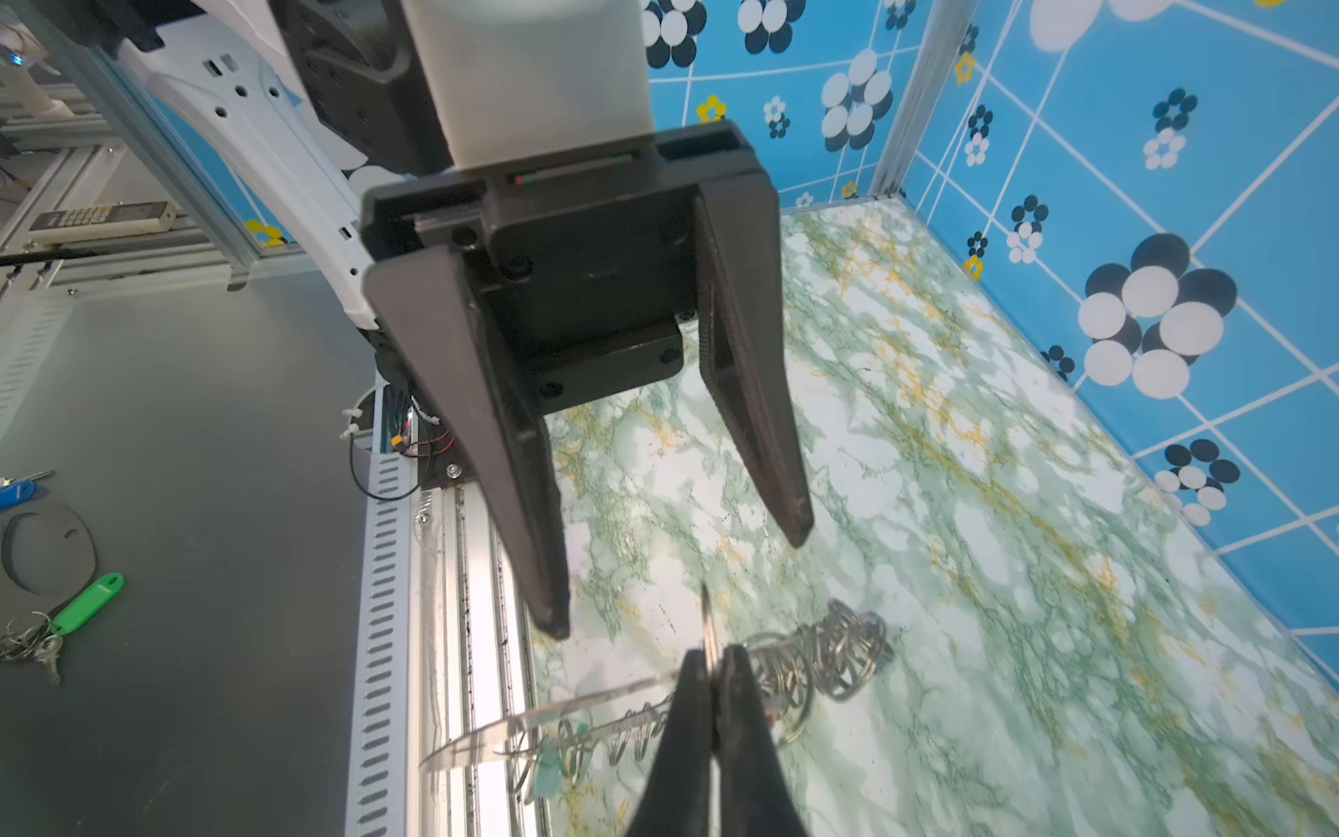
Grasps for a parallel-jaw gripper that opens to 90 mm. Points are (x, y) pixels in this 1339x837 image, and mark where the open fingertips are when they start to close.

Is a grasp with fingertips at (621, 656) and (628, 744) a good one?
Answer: No

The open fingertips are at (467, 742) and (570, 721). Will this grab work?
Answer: No

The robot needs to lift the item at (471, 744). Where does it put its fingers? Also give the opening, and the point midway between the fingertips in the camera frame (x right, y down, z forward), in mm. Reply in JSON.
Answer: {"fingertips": [[510, 799], [527, 672]], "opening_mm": 78, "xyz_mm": [-149, 243, 372]}

